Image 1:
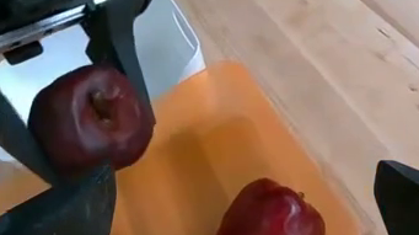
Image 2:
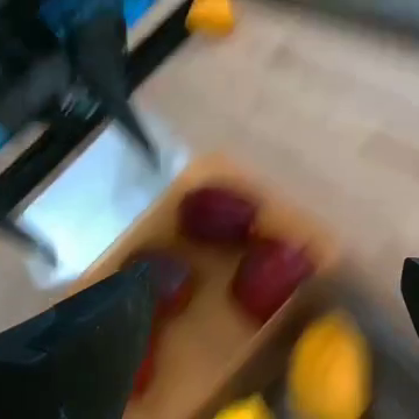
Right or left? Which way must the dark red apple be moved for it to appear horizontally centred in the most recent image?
left
